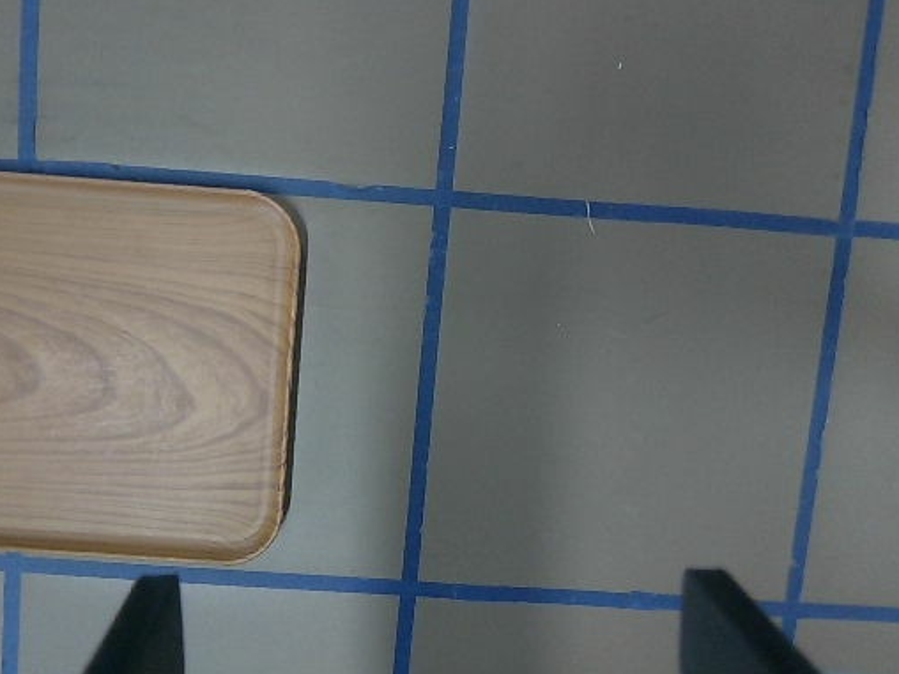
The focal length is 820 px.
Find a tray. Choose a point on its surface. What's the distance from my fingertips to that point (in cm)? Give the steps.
Where the fingertips would meet: at (425, 591), depth ≈ 16.0 cm
Tray: at (41, 368), depth ≈ 48.7 cm
Ahead = object depth - fingertip depth = 48.7 - 16.0 = 32.7 cm
Right of the fingertips ≈ -20.4 cm
Down from the fingertips ≈ -1.4 cm
Total distance = sqrt(ahead^2 + right^2 + down^2) = sqrt(32.7^2 + (-20.4)^2 + (-1.4)^2) = 38.6 cm
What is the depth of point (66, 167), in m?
0.476
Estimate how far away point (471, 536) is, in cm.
50.6
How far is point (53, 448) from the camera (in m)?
0.492
